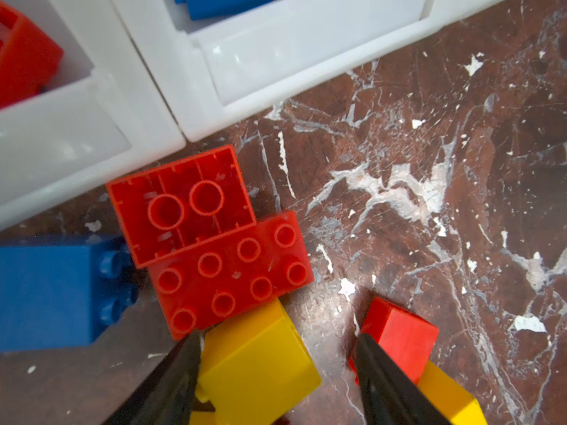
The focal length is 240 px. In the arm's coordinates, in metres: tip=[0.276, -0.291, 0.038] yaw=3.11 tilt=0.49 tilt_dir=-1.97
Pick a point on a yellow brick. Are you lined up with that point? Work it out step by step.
Yellow brick: pixel (258, 374)
Where the gripper would land: (275, 349)
Offset right in the image ≈ -0.007 m
Offset up in the image ≈ -0.006 m
Image right, in the arm's axes = (cos(yaw), sin(yaw)) = (cos(3.11), sin(3.11)) = (-1.000, 0.032)
Image up, in the arm's axes = (-sin(yaw), cos(yaw)) = (-0.032, -1.000)
Move = offset right × image right + offset up × image up = -0.007 × (-1.000, 0.032) + (-0.006) × (-0.032, -1.000) = (0.007, 0.006) m
Goal = tip + move = (0.276, -0.291) + (0.007, 0.006) = (0.283, -0.285) m
Distance to move = √(0.007² + 0.006²) = 0.009 m
Lined up (within 0.02 m)? 0.009 < 0.02, so yes
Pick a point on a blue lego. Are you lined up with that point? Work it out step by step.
Blue lego: pixel (38, 293)
Where the gripper would land: (275, 349)
Offset right in the image ≈ -0.078 m
Offset up in the image ≈ 0.027 m
Image right, in the arm's axes = (cos(yaw), sin(yaw)) = (cos(3.11), sin(3.11)) = (-1.000, 0.032)
Image up, in the arm's axes = (-sin(yaw), cos(yaw)) = (-0.032, -1.000)
Move = offset right × image right + offset up × image up = -0.078 × (-1.000, 0.032) + 0.027 × (-0.032, -1.000) = (0.077, -0.029) m
Goal = tip + move = (0.276, -0.291) + (0.077, -0.029) = (0.353, -0.320) m
Distance to move = √(0.077² + (-0.029)²) = 0.082 m
Lined up (within 0.02 m)? 0.082 ≥ 0.02, so no
